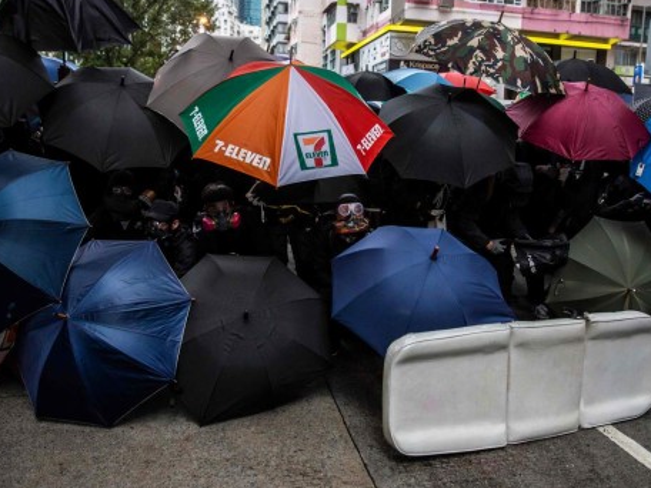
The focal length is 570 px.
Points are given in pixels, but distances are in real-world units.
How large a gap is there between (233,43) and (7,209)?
10.3 feet

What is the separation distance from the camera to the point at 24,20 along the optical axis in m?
5.59

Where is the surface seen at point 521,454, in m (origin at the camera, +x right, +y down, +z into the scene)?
(1.28, 1.37, 3.67)

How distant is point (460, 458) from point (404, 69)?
6847mm

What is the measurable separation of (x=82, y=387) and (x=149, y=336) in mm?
515

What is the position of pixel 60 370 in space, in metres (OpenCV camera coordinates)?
(-1.73, 0.83, 3.85)

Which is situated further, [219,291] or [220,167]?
[220,167]

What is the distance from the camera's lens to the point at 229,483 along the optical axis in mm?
3347

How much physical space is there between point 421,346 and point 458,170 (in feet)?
6.45

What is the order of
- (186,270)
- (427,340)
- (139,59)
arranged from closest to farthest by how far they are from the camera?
(427,340)
(186,270)
(139,59)

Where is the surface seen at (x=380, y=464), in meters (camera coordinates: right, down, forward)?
(0.34, 1.37, 3.55)

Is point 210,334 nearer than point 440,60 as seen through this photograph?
Yes

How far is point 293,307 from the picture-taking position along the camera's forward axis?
421cm

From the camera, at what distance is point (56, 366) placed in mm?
3850

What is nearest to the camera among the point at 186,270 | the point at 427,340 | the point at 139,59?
the point at 427,340

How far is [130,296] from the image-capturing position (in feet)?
13.2

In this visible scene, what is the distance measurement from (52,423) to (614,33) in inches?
1672

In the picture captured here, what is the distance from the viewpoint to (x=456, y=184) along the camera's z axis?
484cm

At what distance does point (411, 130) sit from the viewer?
510cm

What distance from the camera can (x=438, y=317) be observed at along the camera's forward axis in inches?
152

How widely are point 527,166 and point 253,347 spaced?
356cm

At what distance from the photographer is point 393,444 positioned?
3.52 meters
